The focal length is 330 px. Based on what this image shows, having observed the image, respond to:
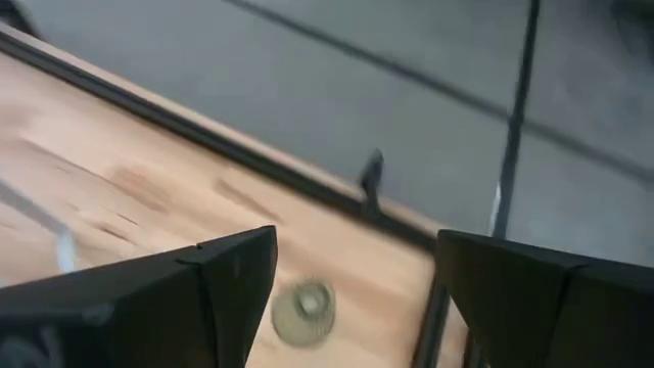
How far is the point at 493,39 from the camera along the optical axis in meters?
2.141

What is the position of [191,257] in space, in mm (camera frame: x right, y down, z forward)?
(-28, 15, 68)

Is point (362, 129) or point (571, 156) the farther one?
point (571, 156)

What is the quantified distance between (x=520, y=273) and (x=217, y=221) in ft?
1.203

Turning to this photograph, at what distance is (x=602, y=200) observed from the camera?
162.5 cm

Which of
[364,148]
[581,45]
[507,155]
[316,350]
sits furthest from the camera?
[581,45]

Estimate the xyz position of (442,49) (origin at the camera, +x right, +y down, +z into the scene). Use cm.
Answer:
(69.6, -81.8, 199.0)

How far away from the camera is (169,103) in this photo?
450 millimetres

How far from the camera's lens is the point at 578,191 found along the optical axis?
5.348 ft

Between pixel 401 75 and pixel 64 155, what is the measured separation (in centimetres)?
168.0

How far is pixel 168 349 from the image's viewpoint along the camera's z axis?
2.12 inches

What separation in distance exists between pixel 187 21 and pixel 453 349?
1.928m

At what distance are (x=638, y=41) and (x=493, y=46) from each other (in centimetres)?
128.9

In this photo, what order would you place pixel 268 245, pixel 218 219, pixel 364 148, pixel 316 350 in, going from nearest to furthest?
pixel 268 245
pixel 316 350
pixel 218 219
pixel 364 148

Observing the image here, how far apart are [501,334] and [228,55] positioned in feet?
5.907

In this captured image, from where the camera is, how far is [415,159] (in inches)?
60.89

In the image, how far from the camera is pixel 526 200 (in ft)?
5.052

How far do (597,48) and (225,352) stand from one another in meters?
3.097

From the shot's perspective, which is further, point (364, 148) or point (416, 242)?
point (364, 148)

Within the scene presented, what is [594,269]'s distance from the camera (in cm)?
6.3

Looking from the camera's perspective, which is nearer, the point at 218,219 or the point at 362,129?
the point at 218,219

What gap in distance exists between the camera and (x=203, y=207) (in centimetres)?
40.1

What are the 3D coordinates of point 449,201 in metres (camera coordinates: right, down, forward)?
(0.536, 0.074, 1.460)
